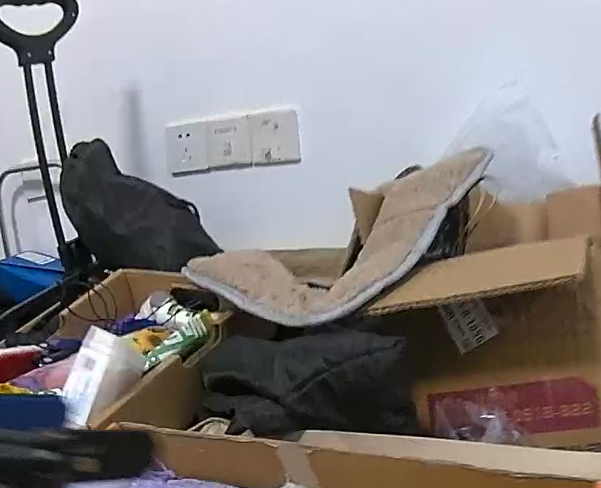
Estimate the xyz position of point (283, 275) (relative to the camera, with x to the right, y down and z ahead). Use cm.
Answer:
(-1.6, 2.9, 54.5)

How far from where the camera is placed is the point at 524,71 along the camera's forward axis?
2.460 feet

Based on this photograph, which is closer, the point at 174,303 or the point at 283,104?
the point at 174,303

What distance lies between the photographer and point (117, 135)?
1.054 meters

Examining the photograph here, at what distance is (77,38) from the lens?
1032 mm

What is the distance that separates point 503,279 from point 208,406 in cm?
25.5

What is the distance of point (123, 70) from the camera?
3.320 feet

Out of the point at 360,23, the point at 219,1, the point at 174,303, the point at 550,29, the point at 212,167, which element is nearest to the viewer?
the point at 174,303

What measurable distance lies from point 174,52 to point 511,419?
820mm

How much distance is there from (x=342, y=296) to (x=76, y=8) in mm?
714

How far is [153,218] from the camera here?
32.15 inches

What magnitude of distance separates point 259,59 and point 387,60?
21.0cm

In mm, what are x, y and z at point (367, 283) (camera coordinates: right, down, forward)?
(54, 32, 465)

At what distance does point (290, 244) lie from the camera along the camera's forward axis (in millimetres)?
976

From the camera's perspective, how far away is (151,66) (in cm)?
98.6

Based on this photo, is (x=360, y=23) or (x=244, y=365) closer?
(x=244, y=365)

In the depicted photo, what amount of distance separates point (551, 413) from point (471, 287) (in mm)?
135

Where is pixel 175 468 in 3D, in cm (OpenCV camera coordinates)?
(-9.2, 15.0, 37.5)

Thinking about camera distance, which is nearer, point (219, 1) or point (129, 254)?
point (129, 254)

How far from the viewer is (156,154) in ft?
3.376

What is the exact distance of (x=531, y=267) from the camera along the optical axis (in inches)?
15.85

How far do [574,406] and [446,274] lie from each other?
154 millimetres

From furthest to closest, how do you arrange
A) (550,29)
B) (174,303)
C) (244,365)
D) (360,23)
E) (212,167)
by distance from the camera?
(212,167) → (360,23) → (550,29) → (174,303) → (244,365)
